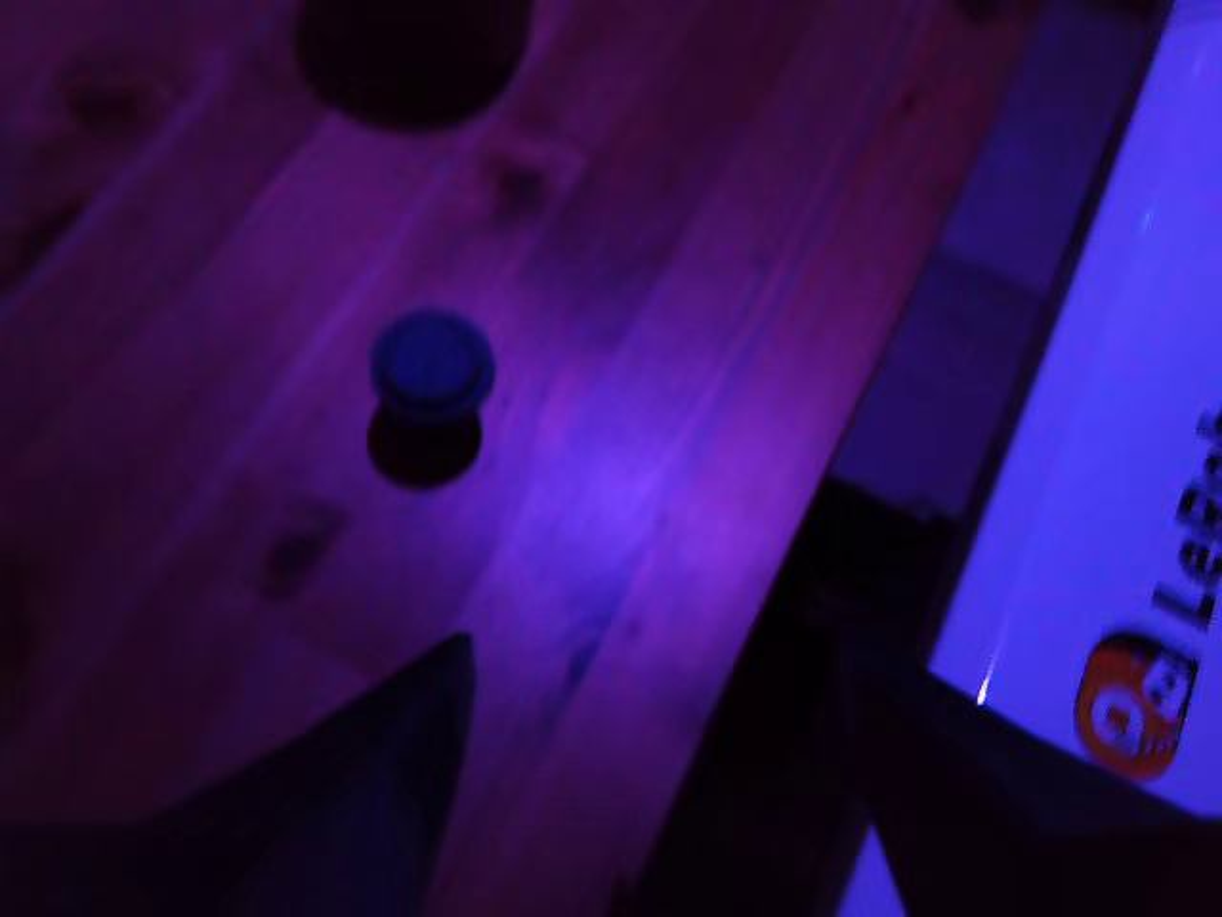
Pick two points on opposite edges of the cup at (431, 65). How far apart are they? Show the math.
Actual span ≈ 8.2 cm
Edges: (300, 65), (516, 65)
Span in the image = 516 - 300 = 216 px
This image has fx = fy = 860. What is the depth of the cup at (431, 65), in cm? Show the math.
Depth = focal length * actual span / span in the image = 860 * 8.2 / 216 = 32.6 cm
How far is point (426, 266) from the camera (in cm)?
31.2
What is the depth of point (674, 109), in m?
0.35
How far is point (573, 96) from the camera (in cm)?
34.2
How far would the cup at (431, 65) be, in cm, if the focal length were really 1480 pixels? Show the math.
Depth = focal length * actual span / span in the image = 1480 * 8.2 / 216 = 56.2 cm
